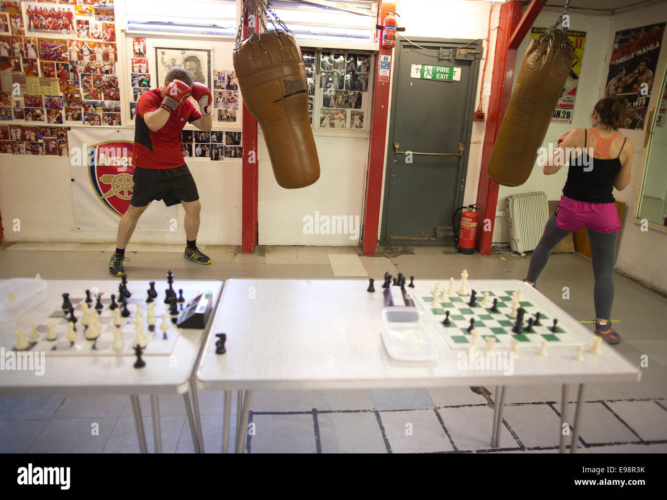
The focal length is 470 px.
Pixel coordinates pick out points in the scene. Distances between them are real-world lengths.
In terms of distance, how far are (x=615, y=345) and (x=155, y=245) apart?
173 inches

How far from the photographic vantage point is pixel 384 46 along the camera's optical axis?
4.60 metres

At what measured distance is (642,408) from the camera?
2.62m

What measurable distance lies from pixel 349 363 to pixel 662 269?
4086 millimetres

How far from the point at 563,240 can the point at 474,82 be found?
2123 mm

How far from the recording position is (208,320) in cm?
192

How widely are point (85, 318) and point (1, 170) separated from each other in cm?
405

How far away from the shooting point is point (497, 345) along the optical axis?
1794 mm

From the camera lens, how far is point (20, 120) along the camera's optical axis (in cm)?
470

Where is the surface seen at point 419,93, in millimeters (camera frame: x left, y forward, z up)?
(-941, 5106, 1708)

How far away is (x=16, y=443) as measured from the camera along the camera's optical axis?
217cm

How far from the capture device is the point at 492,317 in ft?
6.71

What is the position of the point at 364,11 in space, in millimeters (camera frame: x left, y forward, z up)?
(-321, 4791, 2439)

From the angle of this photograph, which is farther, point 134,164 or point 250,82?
point 134,164

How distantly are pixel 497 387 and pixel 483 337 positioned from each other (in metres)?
0.66

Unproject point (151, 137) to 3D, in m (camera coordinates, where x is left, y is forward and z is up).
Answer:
(1.57, 4.03, 0.97)

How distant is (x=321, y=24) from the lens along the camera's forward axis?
15.6 ft

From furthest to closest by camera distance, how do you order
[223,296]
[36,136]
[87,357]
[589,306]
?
1. [36,136]
2. [589,306]
3. [223,296]
4. [87,357]

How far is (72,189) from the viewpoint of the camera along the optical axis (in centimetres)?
492

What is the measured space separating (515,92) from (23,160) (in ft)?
15.5

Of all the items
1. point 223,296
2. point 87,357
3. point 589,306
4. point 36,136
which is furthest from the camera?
point 36,136

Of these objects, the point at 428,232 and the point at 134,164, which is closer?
the point at 134,164
